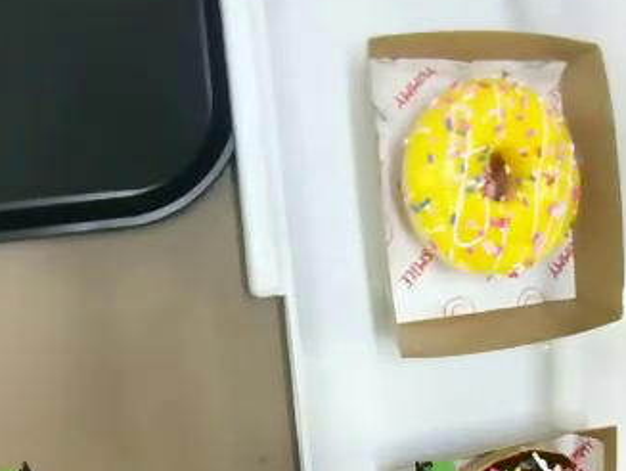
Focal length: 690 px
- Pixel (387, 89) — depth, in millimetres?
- About 319 millimetres.
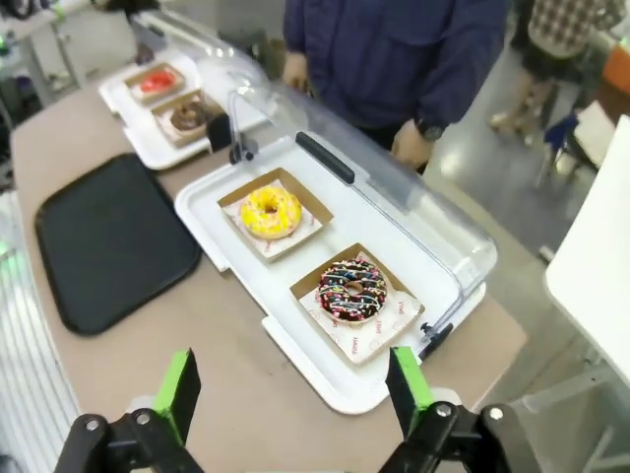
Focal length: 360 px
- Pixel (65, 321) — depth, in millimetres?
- About 442 millimetres.
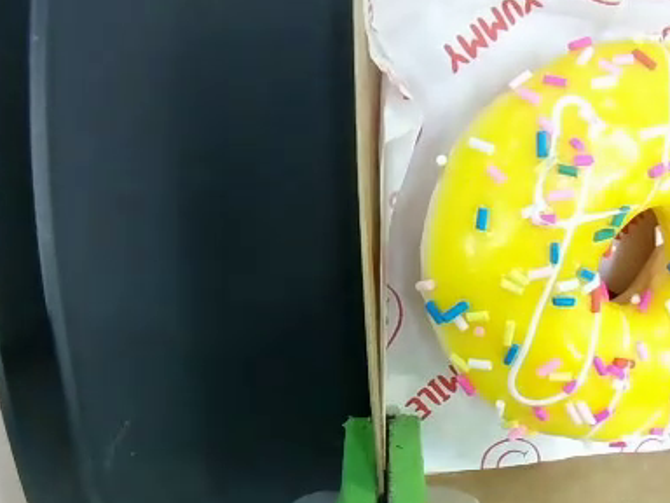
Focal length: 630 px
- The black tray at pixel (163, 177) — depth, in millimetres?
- About 144 millimetres.
